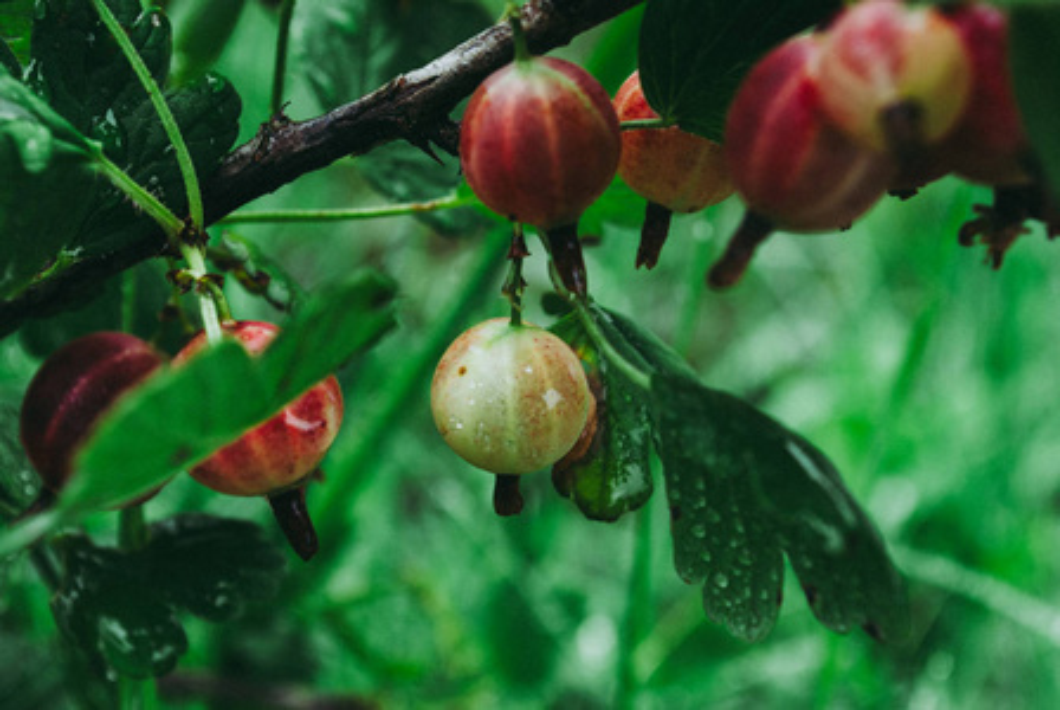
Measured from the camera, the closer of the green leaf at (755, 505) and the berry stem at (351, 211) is the green leaf.
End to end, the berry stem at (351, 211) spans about 0.027 meters.
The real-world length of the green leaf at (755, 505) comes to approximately 0.035 meters.
